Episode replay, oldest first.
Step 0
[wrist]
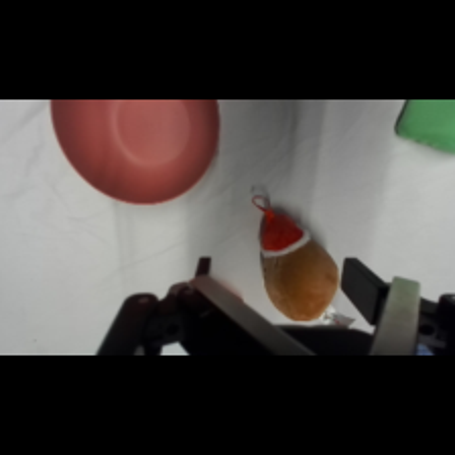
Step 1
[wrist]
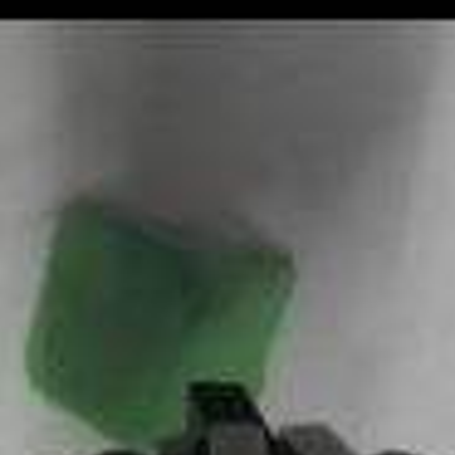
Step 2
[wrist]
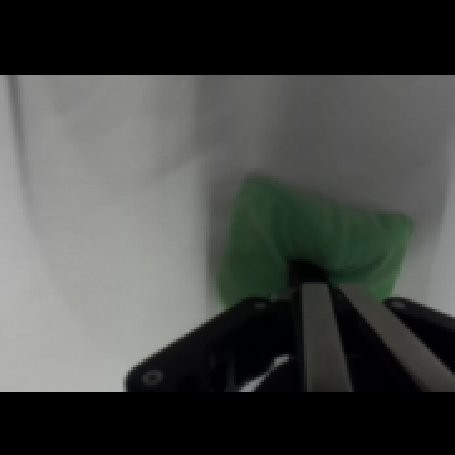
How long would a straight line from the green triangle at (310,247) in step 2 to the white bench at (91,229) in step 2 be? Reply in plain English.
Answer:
They're about 123 mm apart.
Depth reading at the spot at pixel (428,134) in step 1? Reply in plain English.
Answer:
Depth: 261 mm.
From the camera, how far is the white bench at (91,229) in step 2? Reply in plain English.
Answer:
About 179 mm.
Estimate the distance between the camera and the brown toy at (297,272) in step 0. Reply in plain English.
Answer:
287 mm.
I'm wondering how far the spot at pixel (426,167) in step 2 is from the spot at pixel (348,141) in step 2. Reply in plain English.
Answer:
roughly 46 mm
